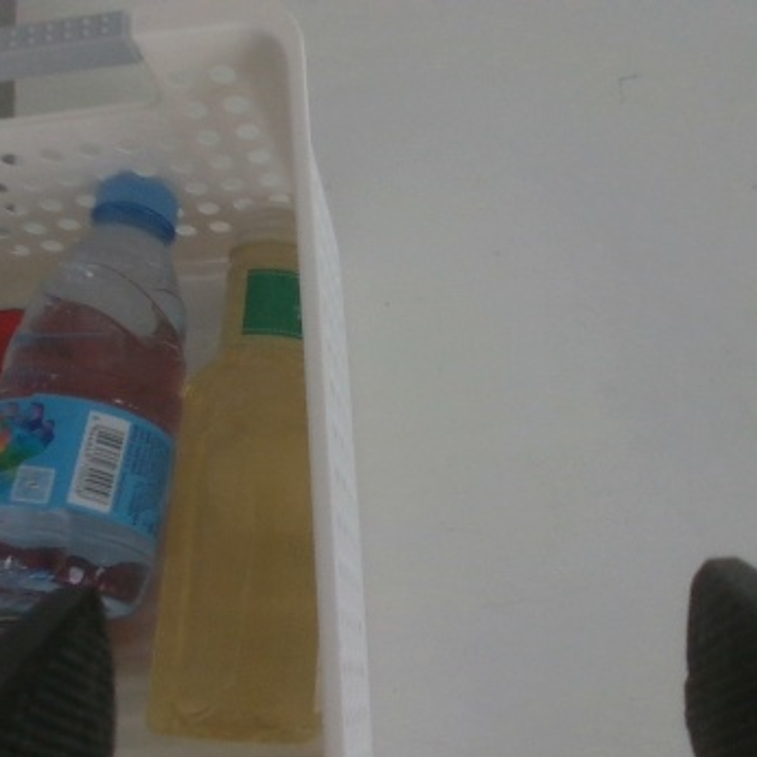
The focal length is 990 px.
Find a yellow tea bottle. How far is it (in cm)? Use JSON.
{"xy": [235, 626], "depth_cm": 34.5}
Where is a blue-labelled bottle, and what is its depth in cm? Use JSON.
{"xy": [64, 495], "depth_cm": 30.9}
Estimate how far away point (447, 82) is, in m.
0.457
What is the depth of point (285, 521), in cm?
35.7
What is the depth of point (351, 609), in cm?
31.6
